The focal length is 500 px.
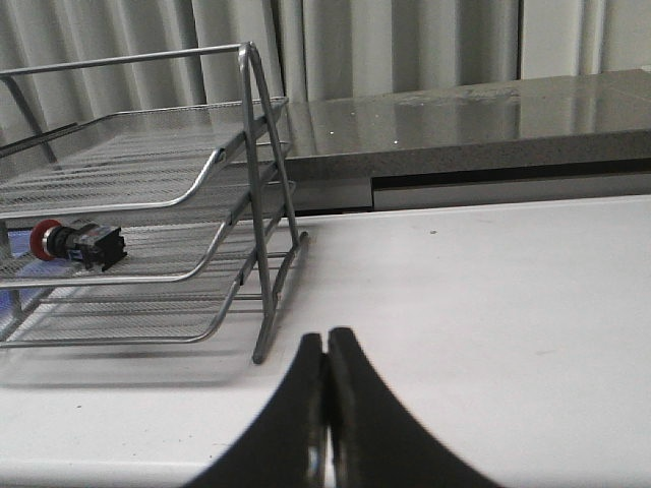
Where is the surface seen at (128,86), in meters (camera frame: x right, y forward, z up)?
(-0.555, 1.445, 0.417)

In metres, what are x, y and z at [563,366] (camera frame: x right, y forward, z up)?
(0.192, 0.404, -0.107)

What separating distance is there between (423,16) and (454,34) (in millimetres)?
103

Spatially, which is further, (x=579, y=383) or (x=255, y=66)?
(x=255, y=66)

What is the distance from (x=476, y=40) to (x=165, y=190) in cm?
108.4

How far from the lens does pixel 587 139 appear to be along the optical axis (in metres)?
0.68

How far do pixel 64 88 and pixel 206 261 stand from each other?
1334mm

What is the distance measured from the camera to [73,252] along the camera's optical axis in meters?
0.44

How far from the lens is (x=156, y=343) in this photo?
421 mm

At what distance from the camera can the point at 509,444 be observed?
339mm

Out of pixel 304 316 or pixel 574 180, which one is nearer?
pixel 304 316

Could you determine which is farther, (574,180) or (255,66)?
(574,180)

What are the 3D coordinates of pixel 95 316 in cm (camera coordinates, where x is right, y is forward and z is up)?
(-24.7, 54.9, -9.2)

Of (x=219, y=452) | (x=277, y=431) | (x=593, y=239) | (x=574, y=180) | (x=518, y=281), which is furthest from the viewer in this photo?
(x=574, y=180)

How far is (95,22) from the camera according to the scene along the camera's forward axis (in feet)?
4.48

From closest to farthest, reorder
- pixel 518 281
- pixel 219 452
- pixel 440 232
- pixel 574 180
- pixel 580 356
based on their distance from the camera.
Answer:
pixel 219 452 < pixel 580 356 < pixel 518 281 < pixel 440 232 < pixel 574 180

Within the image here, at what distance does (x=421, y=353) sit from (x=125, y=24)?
4.103ft

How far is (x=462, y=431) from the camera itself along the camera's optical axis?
1.159 ft

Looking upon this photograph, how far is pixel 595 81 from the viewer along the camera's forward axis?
43.31 inches

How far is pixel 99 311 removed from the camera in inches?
22.01

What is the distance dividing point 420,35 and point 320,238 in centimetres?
84.4

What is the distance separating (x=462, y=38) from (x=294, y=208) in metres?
0.74

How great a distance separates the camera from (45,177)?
20.15 inches
